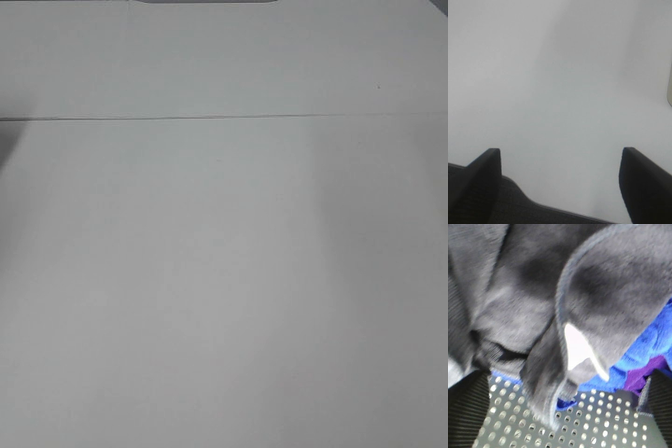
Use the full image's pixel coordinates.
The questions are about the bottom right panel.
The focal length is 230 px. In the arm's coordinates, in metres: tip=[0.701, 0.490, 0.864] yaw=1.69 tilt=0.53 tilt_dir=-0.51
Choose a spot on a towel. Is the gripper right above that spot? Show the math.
Towel: at (514, 294)
Spot straight below the gripper: (568, 386)
Error right in the picture: about -0.054 m
Error up in the picture: about 0.014 m
Picture right, in the arm's axes = (cos(yaw), sin(yaw)) = (cos(1.69), sin(1.69)) = (-0.119, 0.993)
Picture up, in the arm's axes = (-sin(yaw), cos(yaw)) = (-0.993, -0.119)
Move = error right * picture right + error up * picture up = -0.054 * (-0.119, 0.993) + 0.014 * (-0.993, -0.119) = (-0.007, -0.055) m
Goal = tip + move = (0.701, 0.490) + (-0.007, -0.055) = (0.694, 0.435) m
Length of the move = sqrt((-0.007)^2 + (-0.055)^2) = 0.055 m
Lined up (within 0.02 m)? 0.055 >= 0.02, so no
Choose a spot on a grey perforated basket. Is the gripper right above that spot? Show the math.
Grey perforated basket: at (607, 425)
Spot straight below the gripper: (568, 386)
Error right in the picture: about 0.031 m
Error up in the picture: about -0.140 m
Picture right, in the arm's axes = (cos(yaw), sin(yaw)) = (cos(1.69), sin(1.69)) = (-0.119, 0.993)
Picture up, in the arm's axes = (-sin(yaw), cos(yaw)) = (-0.993, -0.119)
Move = error right * picture right + error up * picture up = 0.031 * (-0.119, 0.993) + (-0.140) * (-0.993, -0.119) = (0.135, 0.047) m
Goal = tip + move = (0.701, 0.490) + (0.135, 0.047) = (0.836, 0.537) m
Length of the move = sqrt(0.135^2 + 0.047^2) = 0.143 m
Lined up (within 0.02 m)? 0.143 >= 0.02, so no
